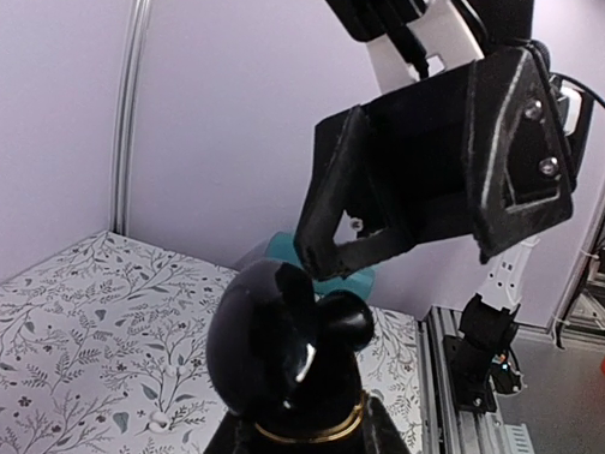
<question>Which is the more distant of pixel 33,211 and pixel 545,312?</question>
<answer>pixel 545,312</answer>
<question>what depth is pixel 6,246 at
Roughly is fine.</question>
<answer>23 in</answer>
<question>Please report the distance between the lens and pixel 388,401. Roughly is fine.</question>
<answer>21 in</answer>
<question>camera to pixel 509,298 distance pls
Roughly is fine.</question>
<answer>20 in</answer>
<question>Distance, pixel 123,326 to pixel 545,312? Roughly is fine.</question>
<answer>33 in</answer>
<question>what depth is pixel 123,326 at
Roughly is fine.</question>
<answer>23 in</answer>
